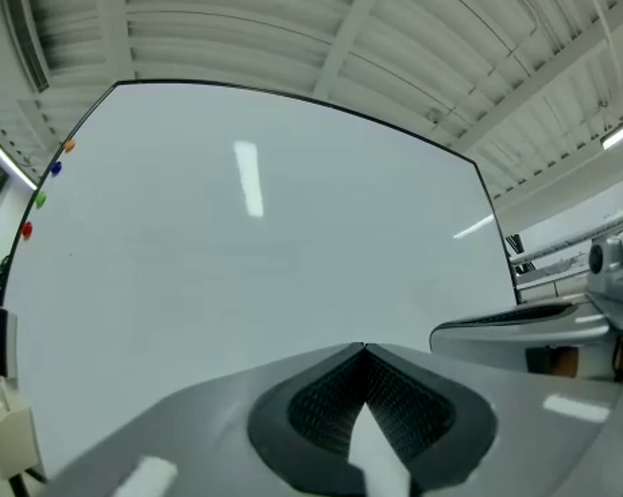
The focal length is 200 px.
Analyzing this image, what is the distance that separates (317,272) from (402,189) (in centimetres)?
26.6

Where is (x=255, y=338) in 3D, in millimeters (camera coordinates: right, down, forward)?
(-73, 113, 250)

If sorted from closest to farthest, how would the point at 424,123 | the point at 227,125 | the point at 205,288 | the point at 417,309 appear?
the point at 205,288
the point at 417,309
the point at 227,125
the point at 424,123

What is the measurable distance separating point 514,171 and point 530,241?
329.4 cm

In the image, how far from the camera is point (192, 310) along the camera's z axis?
24.6 cm

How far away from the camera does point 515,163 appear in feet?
5.59

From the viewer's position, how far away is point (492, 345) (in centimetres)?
6.9

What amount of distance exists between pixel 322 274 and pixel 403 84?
1.77m

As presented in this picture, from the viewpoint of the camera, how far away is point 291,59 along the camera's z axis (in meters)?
1.18

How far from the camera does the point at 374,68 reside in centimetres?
116.0

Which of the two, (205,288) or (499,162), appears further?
(499,162)

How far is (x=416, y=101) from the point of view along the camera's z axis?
1.35 m

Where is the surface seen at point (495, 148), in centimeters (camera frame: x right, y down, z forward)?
(205.0, -117.7, 159.1)

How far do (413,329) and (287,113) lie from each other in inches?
19.46

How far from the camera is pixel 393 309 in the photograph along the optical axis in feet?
0.98

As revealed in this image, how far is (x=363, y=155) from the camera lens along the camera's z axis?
406 millimetres

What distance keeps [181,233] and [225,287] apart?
101 millimetres

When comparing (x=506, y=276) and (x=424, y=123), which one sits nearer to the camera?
(x=506, y=276)

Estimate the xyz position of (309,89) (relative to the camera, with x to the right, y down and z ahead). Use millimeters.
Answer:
(-71, -1262, 1397)

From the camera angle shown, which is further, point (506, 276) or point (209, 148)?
point (506, 276)

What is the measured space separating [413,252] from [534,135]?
2.73m

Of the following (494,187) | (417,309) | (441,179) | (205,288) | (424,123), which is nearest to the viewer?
(205,288)

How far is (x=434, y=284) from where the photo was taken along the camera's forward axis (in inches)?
13.05
